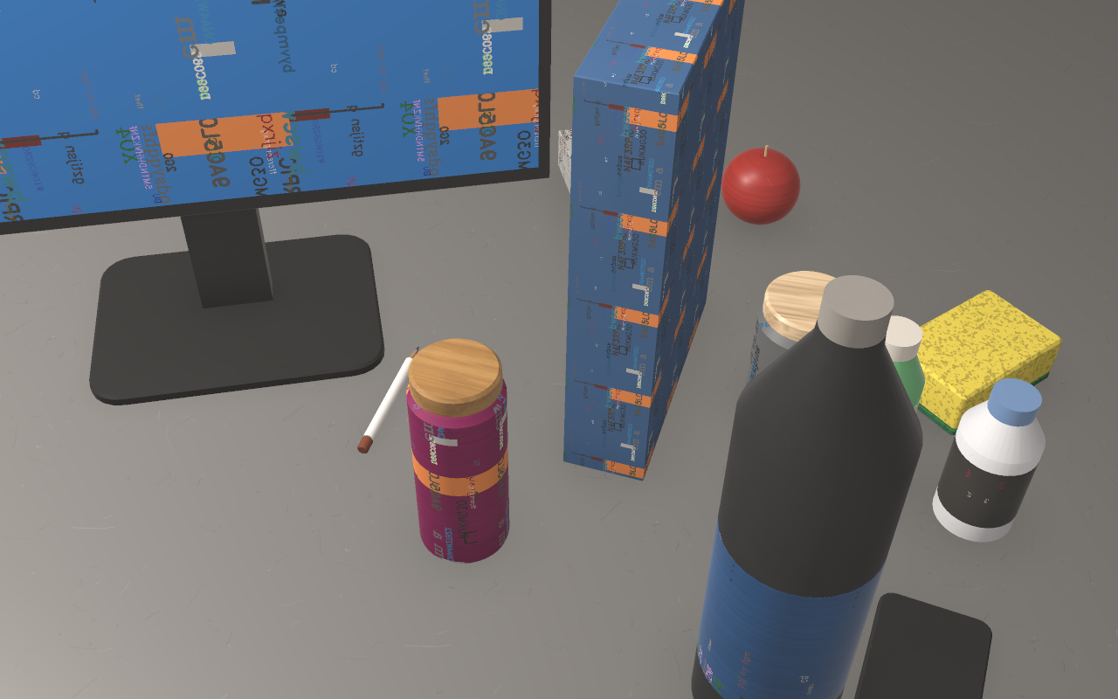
### Please compare the bottle at x=808, y=507 and the pen at x=386, y=405 and say which is nearer to the camera.
bottle

### How far do you reckon the monitor at x=246, y=143 is from point x=808, y=29, in millimeters? Digits only.
717

### If I'm looking through this camera, how far away is the monitor at x=246, y=143, in millimeters? Digits only.
860

### How far do you reckon the pen at x=386, y=405 is from point x=186, y=377, in millimeters? Digits only.
154

### Which is farther from the spot the photo was taken from, point x=808, y=29 or point x=68, y=219?
point x=808, y=29

